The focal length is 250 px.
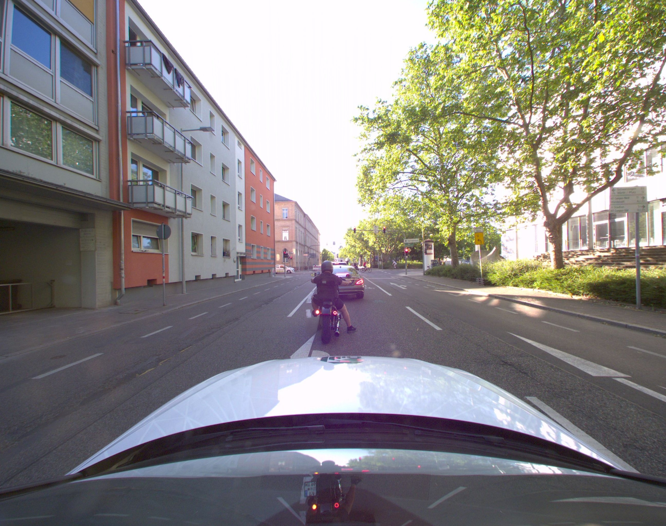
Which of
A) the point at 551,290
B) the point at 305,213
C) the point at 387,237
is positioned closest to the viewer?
the point at 551,290

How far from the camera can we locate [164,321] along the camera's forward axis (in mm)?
7234

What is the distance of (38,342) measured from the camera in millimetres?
5445

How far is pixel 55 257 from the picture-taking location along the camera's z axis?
29.8ft

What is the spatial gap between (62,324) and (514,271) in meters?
17.8

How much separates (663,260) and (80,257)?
84.4ft

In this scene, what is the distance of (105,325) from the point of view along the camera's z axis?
6.96 m

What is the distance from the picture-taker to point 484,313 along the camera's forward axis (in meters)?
7.37

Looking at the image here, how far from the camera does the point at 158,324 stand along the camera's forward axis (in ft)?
22.8

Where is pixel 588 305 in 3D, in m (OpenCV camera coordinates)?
(7.94, 1.38, 7.89)

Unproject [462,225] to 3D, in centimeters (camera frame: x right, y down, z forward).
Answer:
(1277, -360, 2547)

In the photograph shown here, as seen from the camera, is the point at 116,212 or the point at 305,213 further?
the point at 305,213

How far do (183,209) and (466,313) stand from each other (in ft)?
41.4

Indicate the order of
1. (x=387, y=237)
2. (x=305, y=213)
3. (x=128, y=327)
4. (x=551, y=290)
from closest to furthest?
(x=128, y=327), (x=551, y=290), (x=387, y=237), (x=305, y=213)

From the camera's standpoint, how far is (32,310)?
27.9 feet

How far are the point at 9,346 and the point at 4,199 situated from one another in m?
4.55

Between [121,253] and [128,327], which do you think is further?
[121,253]

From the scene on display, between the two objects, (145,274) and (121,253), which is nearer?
(121,253)

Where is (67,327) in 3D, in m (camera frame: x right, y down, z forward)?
(-7.12, 1.71, 6.57)

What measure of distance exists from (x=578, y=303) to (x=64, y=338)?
14378 millimetres

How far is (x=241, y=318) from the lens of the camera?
743 centimetres

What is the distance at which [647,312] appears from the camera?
6.72 m

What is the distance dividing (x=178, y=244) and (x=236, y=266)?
23.3 feet
